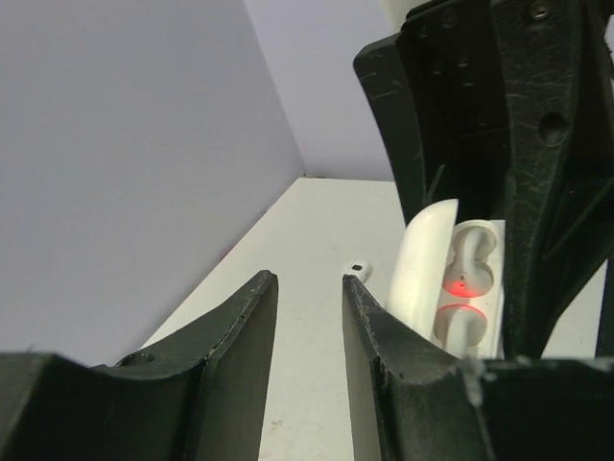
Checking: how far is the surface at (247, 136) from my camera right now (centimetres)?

Roughly 96.0 cm.

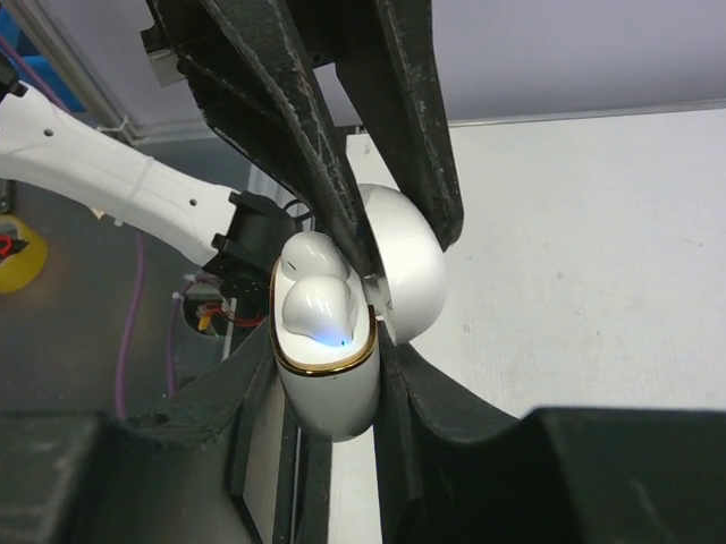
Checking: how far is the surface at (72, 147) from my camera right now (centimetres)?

Roughly 37.3 cm.

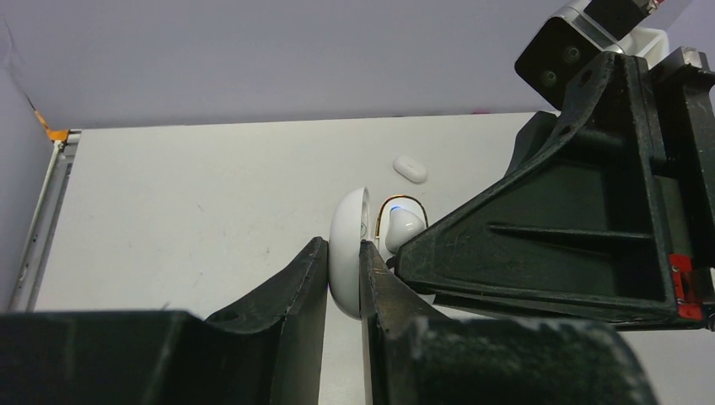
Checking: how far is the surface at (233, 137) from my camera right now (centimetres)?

Roughly 66.9 cm.

